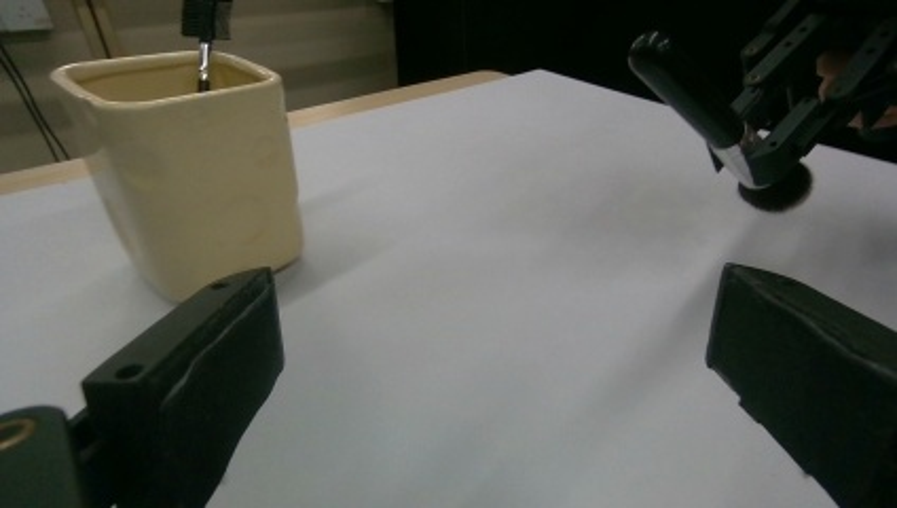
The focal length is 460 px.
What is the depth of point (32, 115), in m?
1.10
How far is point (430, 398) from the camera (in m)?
0.21
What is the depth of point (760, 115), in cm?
24.0
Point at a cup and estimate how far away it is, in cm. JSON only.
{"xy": [189, 151], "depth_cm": 19.8}
